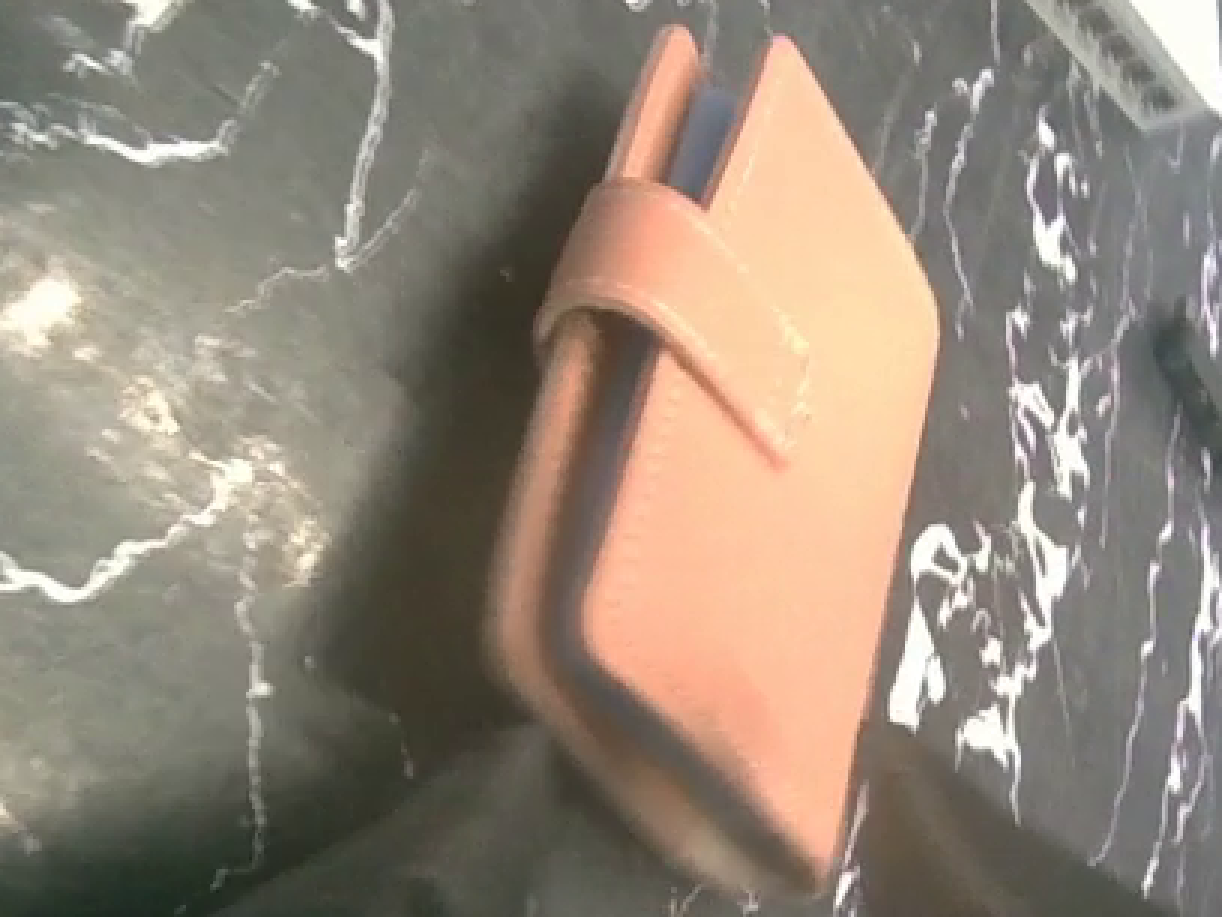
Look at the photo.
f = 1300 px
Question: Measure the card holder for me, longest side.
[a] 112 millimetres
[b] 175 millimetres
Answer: [a] 112 millimetres

